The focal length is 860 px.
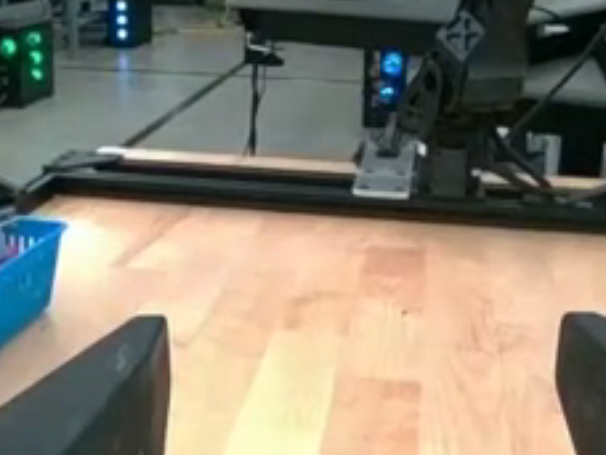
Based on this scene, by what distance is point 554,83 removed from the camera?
1017 millimetres

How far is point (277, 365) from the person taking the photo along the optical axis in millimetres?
515

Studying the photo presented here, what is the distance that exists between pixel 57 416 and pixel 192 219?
0.678 m

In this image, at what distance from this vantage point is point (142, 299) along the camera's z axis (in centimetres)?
59.9

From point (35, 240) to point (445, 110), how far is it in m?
0.371

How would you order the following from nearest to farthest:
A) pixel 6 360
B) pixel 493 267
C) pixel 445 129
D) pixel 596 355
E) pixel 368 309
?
pixel 596 355 < pixel 6 360 < pixel 368 309 < pixel 493 267 < pixel 445 129

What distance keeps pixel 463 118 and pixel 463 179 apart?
0.055 metres

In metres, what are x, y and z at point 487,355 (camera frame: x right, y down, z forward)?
(0.113, 0.078, 0.533)

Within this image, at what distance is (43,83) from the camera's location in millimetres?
4540

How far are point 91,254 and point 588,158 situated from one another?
0.618m

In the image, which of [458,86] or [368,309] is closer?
[368,309]

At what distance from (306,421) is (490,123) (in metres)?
0.398

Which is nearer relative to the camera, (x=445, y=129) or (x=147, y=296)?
(x=147, y=296)

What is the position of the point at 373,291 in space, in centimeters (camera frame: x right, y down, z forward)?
(5.0, 4.5, 61.9)

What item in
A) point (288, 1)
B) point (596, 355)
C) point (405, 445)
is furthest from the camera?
point (288, 1)

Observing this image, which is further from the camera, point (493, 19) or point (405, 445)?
point (493, 19)

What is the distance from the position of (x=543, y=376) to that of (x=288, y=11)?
79.7 cm

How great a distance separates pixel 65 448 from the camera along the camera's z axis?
70mm

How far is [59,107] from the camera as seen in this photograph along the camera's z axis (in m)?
4.313

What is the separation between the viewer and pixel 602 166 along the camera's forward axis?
1013 mm

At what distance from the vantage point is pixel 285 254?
0.681m

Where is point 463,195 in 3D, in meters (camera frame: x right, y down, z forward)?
(0.143, -0.029, 0.773)

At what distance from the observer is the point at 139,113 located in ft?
13.688
